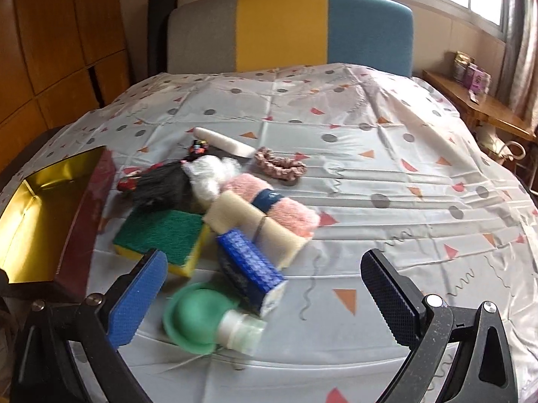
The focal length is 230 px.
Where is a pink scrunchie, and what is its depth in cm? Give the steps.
Position in the image: (279, 162)
Opposite edges: (254, 156), (302, 175)
Span in pixels = √((302 - 254)² + (175 - 156)²) = 52 px
Real span ≈ 7.9 cm
Depth = focal length · real span / span in pixels = 230 · 7.9 / 52 = 34.9 cm
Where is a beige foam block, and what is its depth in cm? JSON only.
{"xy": [250, 220], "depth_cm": 23.3}
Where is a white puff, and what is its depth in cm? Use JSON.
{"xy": [209, 171], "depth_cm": 29.2}
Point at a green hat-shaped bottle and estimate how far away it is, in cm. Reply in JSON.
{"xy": [197, 317], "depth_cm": 16.2}
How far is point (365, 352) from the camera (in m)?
0.157
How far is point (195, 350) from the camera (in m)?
0.149
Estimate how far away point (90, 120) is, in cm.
61.7
